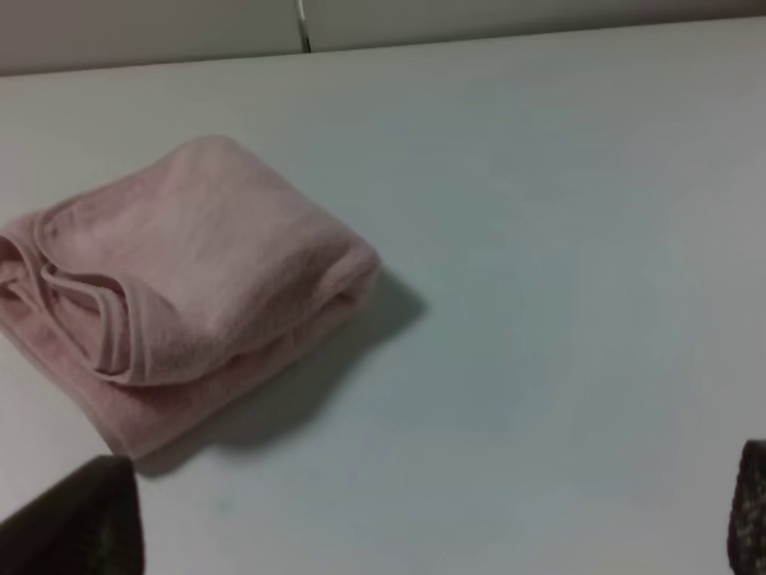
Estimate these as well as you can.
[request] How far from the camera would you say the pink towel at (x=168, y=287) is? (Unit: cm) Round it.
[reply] 43 cm
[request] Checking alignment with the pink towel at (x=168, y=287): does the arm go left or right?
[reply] left
